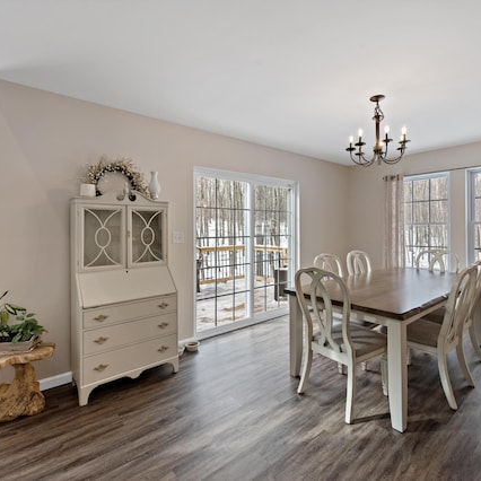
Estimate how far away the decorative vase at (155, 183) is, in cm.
302.9
